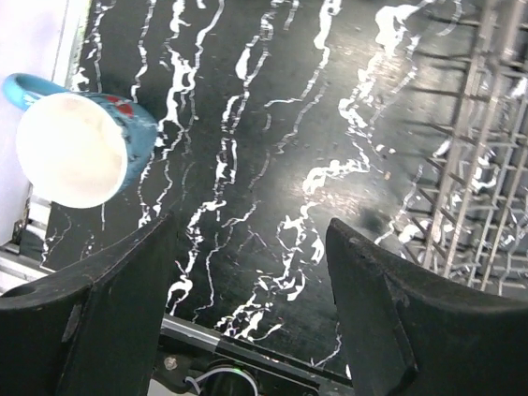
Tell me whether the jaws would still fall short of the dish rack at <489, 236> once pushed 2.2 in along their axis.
yes

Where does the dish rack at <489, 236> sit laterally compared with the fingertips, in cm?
22.6 cm to the right

